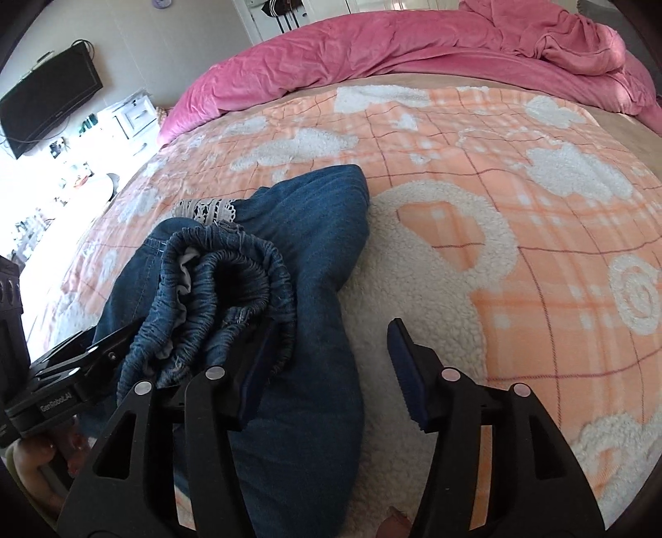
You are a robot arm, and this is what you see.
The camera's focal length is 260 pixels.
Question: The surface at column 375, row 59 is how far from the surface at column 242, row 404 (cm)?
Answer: 68 cm

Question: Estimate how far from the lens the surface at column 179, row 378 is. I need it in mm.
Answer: 85 mm

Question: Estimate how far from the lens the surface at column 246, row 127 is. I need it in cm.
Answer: 42 cm

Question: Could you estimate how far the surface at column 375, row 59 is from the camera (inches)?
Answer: 18 in

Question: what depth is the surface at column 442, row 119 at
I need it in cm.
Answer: 24 cm

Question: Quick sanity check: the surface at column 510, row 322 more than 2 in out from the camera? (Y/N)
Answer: Y

